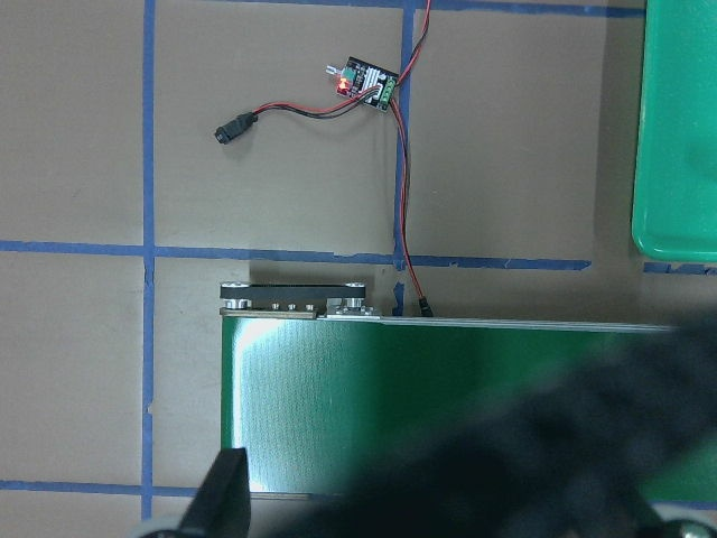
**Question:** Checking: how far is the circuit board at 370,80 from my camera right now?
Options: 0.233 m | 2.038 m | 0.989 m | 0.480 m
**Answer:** 0.480 m

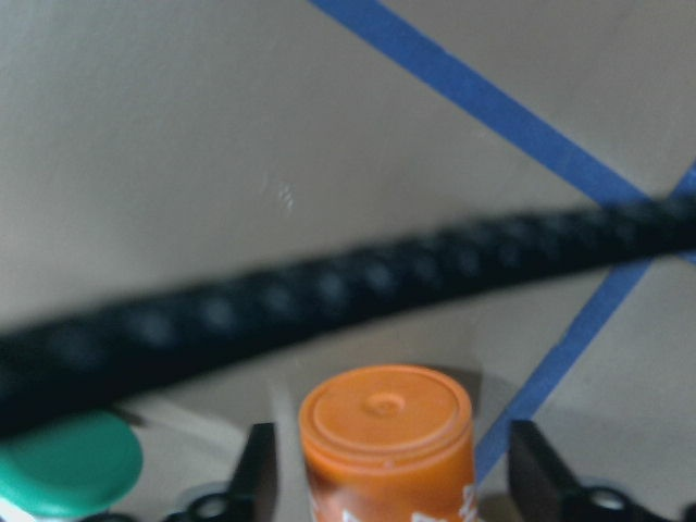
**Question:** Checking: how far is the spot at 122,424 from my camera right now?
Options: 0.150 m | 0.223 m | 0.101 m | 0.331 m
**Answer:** 0.150 m

